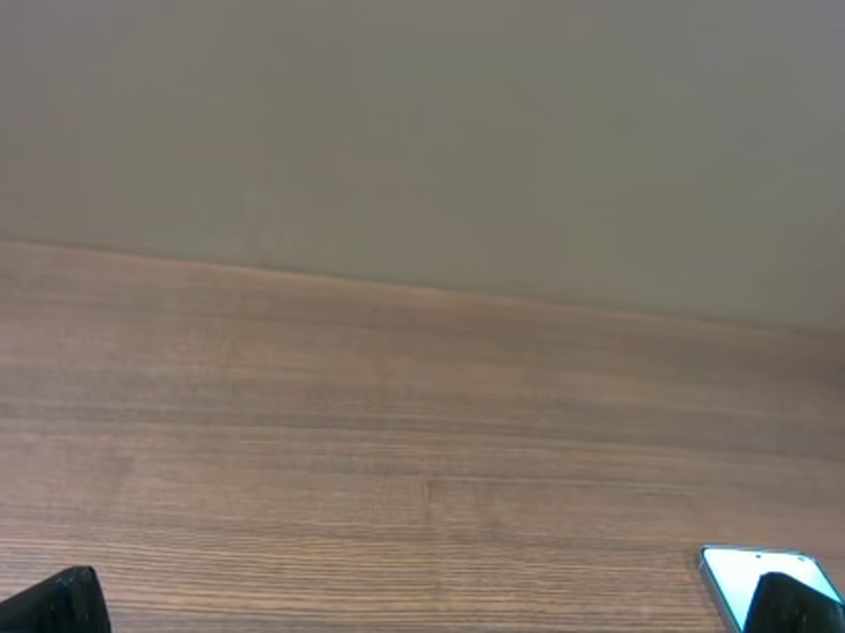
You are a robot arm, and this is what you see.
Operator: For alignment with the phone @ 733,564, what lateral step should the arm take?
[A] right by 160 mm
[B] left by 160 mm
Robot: [A] right by 160 mm
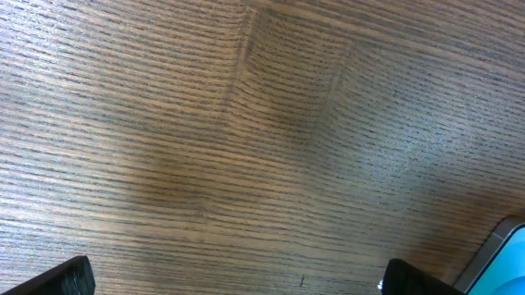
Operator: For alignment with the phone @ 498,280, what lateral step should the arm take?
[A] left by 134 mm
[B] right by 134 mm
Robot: [B] right by 134 mm
